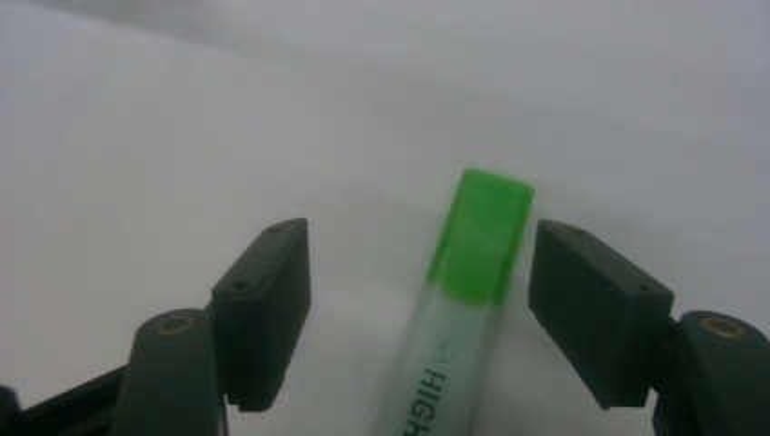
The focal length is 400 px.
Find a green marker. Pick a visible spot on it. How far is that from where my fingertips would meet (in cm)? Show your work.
Where the fingertips would meet: pixel (415, 248), depth: about 11.2 cm
Green marker: pixel (429, 404), depth: about 10.5 cm
Forward = object depth - fingertip depth = 10.5 - 11.2 = -0.7 cm
Right of the fingertips: about 0.3 cm
Down from the fingertips: about 4.1 cm
Total distance = sqrt(forward^2 + right^2 + down^2) = sqrt((-0.7)^2 + 0.3^2 + 4.1^2) = 4.2 cm
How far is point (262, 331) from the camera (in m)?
0.07
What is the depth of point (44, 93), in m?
0.17
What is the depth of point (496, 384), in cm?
11.9
